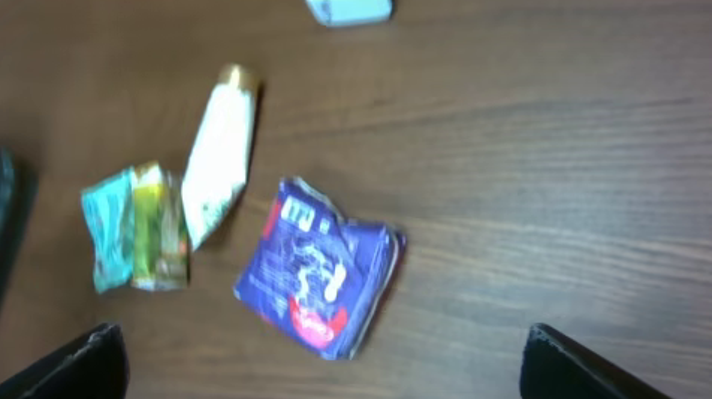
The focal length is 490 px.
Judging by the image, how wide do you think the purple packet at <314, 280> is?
5 inches.
